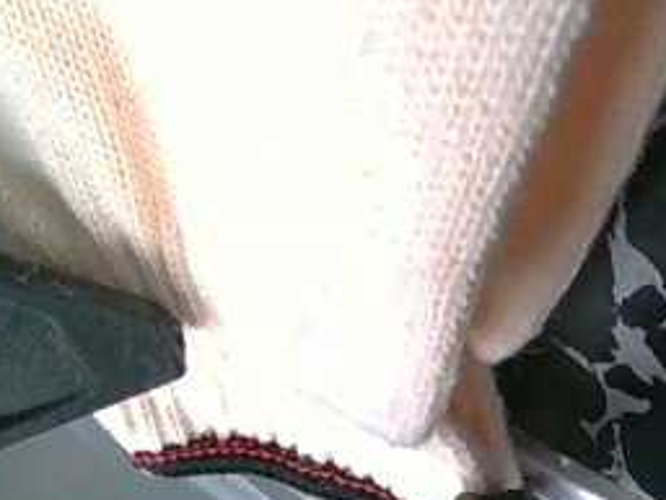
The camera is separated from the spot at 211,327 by 14.8 centimetres.
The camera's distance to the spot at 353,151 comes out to 10.6 centimetres.
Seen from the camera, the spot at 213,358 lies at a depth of 15.6 centimetres.
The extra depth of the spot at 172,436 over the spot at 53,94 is 4.5 centimetres.
